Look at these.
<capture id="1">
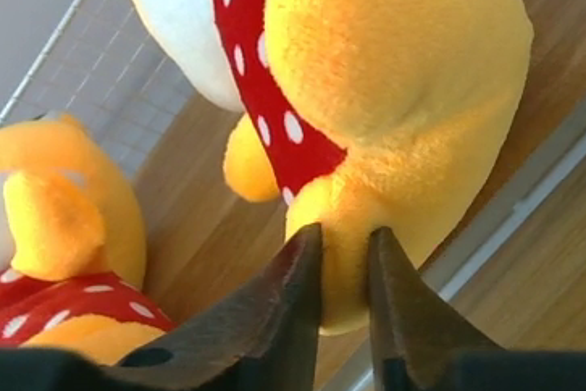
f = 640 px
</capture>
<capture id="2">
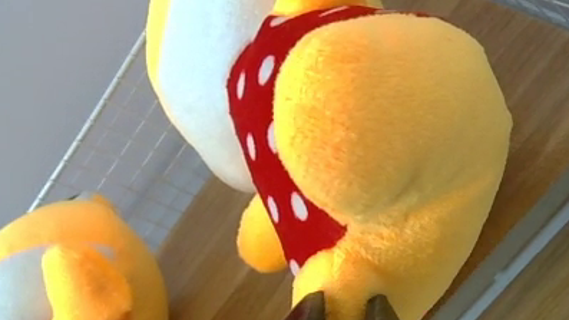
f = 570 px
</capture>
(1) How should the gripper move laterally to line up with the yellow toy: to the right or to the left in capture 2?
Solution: left
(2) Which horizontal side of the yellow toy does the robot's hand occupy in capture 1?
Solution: right
